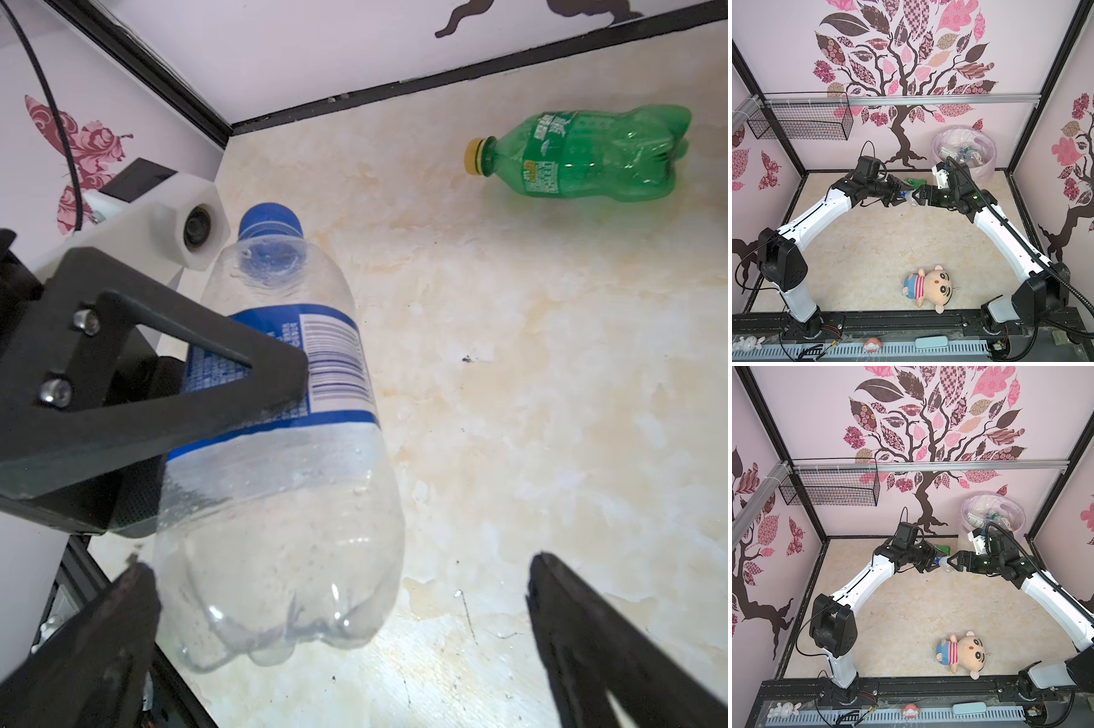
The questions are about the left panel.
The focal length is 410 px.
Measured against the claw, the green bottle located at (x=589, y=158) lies right.
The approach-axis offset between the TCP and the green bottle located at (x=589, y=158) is 27 centimetres.
